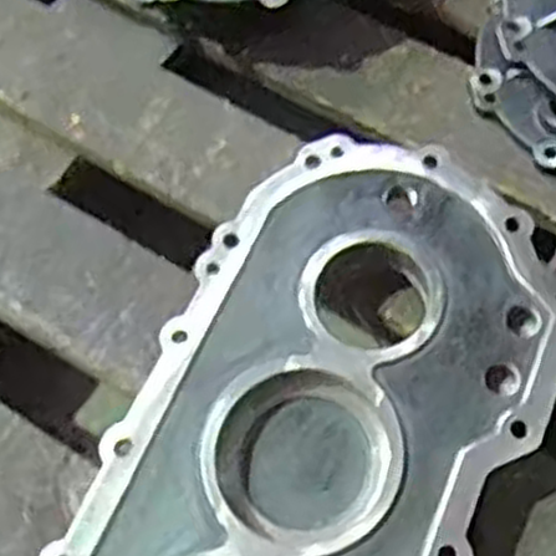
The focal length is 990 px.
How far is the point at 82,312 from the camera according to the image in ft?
2.21

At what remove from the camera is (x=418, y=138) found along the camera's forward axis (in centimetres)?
70.8

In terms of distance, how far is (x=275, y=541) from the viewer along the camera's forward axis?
0.57m

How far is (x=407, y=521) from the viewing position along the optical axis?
0.56 m

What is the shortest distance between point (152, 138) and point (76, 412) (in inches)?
8.51

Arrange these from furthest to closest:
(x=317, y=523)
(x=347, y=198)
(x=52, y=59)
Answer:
(x=52, y=59) > (x=347, y=198) > (x=317, y=523)

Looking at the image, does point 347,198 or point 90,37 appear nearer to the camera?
point 347,198

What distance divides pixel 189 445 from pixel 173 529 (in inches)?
1.83

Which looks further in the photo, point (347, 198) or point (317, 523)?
point (347, 198)

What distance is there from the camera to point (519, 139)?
695 mm

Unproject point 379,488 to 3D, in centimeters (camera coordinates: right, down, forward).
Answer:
(5.9, 11.9, 57.3)

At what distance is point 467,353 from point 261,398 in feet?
0.42

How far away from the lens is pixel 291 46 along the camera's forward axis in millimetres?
736

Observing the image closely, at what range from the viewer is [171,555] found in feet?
1.87

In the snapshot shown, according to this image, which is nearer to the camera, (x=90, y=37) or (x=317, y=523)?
(x=317, y=523)

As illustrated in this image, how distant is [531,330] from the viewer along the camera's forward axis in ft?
1.96

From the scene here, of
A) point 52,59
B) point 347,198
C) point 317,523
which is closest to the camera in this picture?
point 317,523

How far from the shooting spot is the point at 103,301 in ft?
2.23

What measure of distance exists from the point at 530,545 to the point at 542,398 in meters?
0.09

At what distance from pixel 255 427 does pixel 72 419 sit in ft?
0.70

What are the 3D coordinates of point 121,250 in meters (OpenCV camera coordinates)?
(-0.107, -0.020, 0.699)

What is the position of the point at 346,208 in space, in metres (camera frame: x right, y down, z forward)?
(0.045, -0.046, 0.639)

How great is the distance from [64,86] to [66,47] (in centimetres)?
3.7
